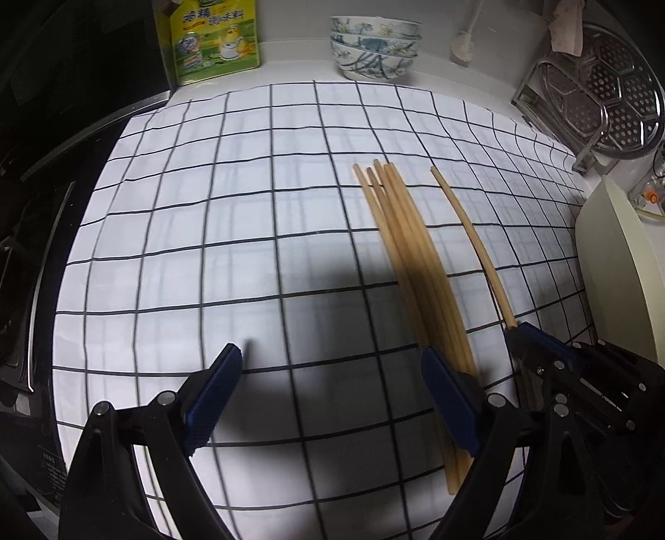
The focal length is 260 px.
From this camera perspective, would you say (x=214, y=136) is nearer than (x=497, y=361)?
No

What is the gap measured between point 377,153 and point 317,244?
0.106 metres

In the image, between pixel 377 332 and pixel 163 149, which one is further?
pixel 163 149

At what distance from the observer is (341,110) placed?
21.4 cm

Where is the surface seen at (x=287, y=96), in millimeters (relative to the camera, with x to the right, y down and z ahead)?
(-46, -187, 210)

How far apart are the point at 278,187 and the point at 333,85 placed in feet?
0.523

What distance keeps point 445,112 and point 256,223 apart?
262 millimetres

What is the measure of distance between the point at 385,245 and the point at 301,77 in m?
0.278

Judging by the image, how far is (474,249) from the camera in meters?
0.167

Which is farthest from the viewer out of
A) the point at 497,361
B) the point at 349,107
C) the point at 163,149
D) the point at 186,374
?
the point at 349,107

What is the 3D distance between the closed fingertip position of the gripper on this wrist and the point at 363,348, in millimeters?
18

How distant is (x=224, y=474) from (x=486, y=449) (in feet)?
0.400

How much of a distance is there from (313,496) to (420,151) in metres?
0.273

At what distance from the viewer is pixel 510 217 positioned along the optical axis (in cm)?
19.0

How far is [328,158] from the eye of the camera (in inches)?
7.36

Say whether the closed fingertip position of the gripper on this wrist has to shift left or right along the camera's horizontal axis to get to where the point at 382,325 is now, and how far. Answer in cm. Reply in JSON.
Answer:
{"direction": "right", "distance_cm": 2.8}

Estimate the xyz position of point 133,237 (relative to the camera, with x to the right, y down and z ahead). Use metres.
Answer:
(-0.141, -0.029, 0.140)

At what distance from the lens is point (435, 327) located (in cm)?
14.0

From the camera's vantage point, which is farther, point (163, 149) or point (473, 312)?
point (163, 149)

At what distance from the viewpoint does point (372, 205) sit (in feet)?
0.553

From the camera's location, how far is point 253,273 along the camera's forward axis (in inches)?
5.60

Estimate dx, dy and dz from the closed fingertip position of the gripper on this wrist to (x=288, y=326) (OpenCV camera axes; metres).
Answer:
(-0.023, -0.009, 0.002)

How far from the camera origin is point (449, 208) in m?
0.180

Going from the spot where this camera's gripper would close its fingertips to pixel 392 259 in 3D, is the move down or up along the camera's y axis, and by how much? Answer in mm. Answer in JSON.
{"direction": "up", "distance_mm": 47}

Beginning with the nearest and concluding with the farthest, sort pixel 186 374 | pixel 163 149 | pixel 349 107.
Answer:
pixel 186 374
pixel 163 149
pixel 349 107

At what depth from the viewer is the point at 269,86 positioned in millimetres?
209

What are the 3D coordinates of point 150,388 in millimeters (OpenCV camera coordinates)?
(-103, 62, 107)
